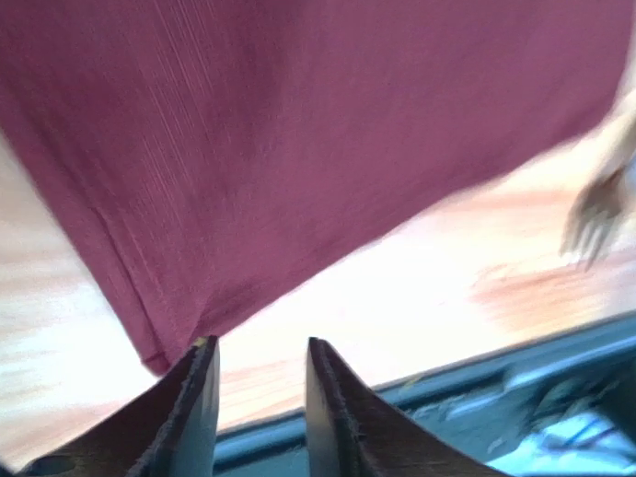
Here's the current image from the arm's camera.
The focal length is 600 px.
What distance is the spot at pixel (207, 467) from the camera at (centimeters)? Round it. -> I'd say 11cm.
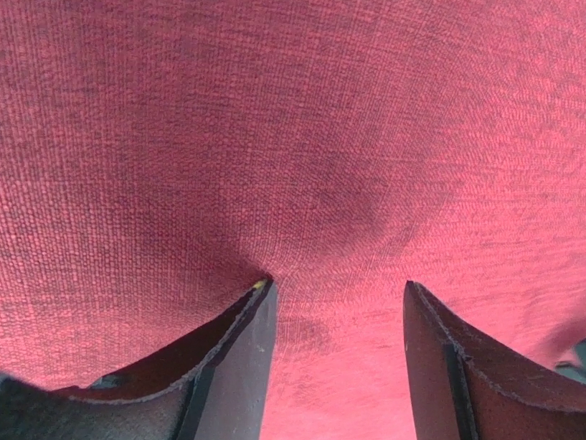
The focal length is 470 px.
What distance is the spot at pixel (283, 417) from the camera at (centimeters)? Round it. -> I'd say 22cm.
